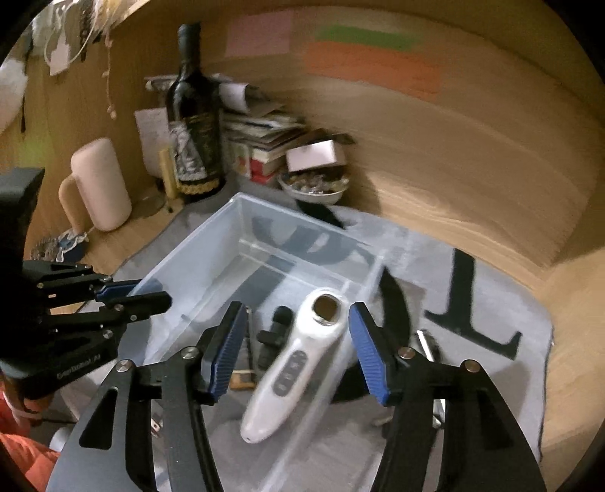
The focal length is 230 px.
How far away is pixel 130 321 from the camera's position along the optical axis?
0.411 feet

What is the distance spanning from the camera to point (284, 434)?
0.145 metres

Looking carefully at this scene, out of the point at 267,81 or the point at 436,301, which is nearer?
the point at 436,301

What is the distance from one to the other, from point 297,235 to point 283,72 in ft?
0.972

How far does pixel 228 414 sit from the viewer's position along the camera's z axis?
0.499 feet

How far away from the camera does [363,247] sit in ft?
0.664

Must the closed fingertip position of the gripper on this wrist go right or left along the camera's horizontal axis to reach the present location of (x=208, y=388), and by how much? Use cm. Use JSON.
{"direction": "left", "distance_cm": 2.9}

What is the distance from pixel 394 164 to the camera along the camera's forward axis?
0.323 metres

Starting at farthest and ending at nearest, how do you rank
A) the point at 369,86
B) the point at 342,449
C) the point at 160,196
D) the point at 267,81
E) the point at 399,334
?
the point at 160,196 > the point at 267,81 > the point at 369,86 > the point at 399,334 > the point at 342,449

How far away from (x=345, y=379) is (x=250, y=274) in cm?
15.1

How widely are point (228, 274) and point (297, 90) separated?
31.2 cm

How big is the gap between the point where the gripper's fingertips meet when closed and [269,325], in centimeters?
9.7

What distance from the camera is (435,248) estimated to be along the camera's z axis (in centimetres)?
30.2

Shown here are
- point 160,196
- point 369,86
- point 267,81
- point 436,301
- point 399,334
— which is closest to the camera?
point 399,334

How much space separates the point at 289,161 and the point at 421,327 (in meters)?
0.284

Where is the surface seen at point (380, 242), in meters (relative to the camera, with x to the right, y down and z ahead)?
(0.115, -0.012, 0.307)

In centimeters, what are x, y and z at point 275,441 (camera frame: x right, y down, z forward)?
(-1.7, 15.1, 14.0)

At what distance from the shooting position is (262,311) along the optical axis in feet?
0.744

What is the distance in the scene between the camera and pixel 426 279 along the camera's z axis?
26.7cm

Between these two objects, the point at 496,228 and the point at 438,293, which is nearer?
the point at 438,293

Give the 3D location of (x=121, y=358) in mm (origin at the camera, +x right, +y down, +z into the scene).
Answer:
(-176, 108, 167)

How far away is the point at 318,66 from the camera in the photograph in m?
0.277

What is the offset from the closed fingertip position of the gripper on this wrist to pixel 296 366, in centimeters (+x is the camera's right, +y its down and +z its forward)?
(-0.1, 5.5, 4.1)

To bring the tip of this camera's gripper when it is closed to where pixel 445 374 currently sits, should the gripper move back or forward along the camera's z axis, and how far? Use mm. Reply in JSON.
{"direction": "back", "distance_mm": 66}

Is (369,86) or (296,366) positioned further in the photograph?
(369,86)

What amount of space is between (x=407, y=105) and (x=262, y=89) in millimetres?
251

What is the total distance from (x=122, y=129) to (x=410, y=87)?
0.469 meters
